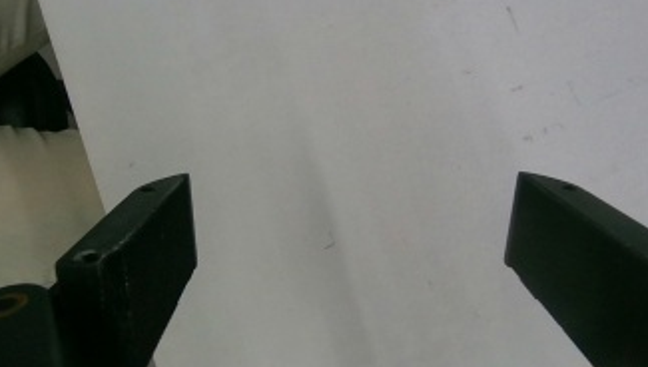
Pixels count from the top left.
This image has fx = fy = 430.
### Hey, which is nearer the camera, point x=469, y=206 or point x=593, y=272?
Point x=593, y=272, it seems.

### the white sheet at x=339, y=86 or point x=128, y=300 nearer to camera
Point x=128, y=300 is in front.

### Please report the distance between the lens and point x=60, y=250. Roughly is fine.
0.34 meters, roughly.

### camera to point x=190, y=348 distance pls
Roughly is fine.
Close to 0.21 meters.

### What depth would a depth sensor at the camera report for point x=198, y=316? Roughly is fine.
0.21 meters or so.

